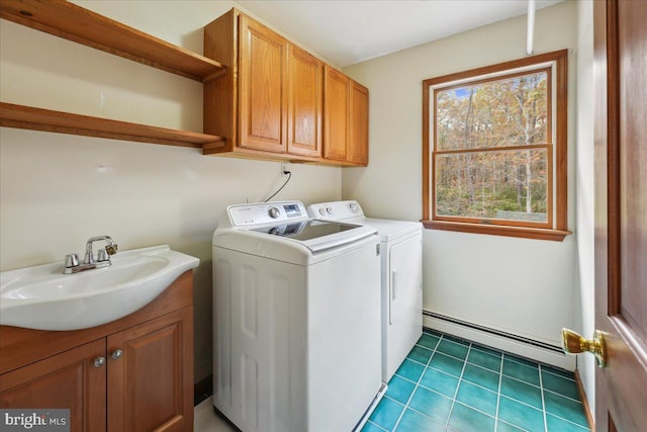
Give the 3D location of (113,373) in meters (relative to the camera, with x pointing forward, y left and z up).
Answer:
(1.11, 0.85, -0.64)

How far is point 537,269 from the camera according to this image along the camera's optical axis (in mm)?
2086

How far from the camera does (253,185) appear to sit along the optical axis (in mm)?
2109

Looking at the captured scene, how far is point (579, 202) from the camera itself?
71.1 inches

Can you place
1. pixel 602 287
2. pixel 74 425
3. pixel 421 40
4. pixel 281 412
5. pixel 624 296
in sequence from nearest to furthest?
pixel 624 296 → pixel 602 287 → pixel 74 425 → pixel 281 412 → pixel 421 40

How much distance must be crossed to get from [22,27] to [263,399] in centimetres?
195

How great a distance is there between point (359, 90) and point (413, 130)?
25.6 inches

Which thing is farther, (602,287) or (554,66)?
(554,66)

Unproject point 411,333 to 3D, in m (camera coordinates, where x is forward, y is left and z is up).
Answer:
(2.21, -0.71, -0.94)

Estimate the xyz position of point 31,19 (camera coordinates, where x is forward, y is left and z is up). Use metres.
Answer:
(1.13, 1.20, 0.80)

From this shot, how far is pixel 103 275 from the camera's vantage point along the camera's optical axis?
122 centimetres

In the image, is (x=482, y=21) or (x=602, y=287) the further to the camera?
(x=482, y=21)

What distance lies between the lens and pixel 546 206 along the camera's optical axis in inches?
80.8

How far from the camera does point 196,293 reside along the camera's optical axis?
1774 millimetres

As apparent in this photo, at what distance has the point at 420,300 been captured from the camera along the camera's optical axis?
2318mm

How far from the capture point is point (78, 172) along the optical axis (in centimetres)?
131

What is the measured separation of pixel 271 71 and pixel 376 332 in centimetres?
175

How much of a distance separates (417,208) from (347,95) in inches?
47.8

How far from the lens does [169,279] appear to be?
1181 millimetres

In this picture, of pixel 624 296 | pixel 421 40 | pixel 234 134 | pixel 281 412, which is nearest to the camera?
pixel 624 296

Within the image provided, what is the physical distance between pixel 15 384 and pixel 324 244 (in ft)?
3.81

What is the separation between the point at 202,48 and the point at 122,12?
0.43 meters
